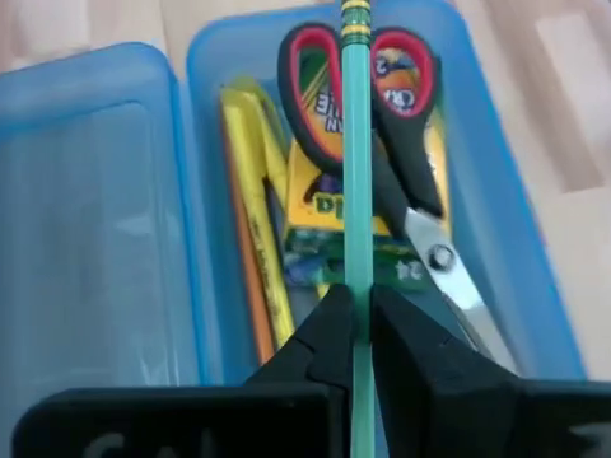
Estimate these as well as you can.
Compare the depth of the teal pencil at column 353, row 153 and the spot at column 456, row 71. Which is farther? The spot at column 456, row 71.
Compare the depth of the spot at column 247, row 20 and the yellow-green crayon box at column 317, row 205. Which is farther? The spot at column 247, row 20.
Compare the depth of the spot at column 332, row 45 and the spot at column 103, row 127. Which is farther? The spot at column 103, row 127.
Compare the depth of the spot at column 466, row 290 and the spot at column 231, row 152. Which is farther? The spot at column 231, row 152.
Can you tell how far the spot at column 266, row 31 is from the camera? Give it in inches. 8.1 inches.
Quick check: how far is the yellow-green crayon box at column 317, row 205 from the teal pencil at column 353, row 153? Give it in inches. 2.6 inches.
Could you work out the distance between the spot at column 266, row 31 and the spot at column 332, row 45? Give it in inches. 1.7 inches.
